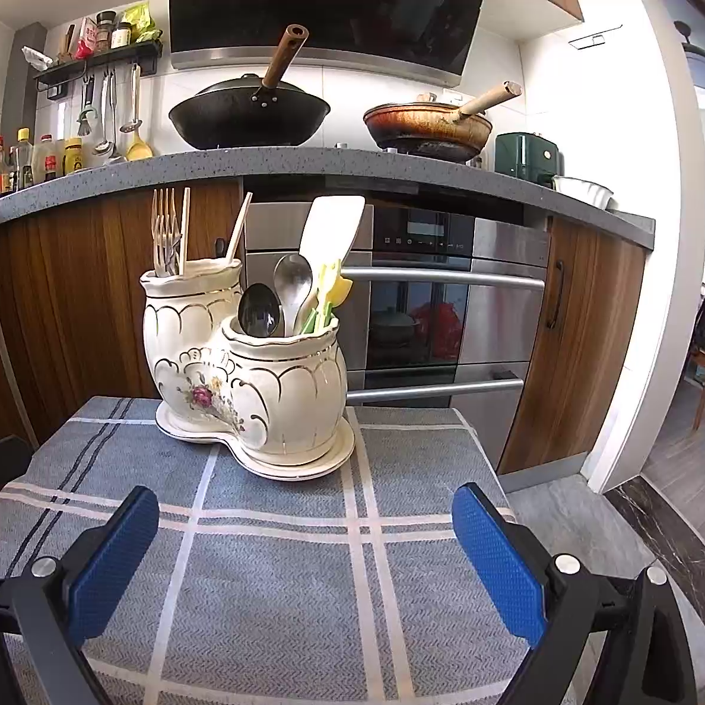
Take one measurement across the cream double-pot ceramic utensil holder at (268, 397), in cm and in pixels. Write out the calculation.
True span ≈ 16.0 cm
Edge pixels: (235, 260), (256, 472)
Span in pixels = √((256 - 235)² + (472 - 260)²) = 213 px
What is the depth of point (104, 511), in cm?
23.8
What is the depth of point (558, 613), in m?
0.048
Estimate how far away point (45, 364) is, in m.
0.541
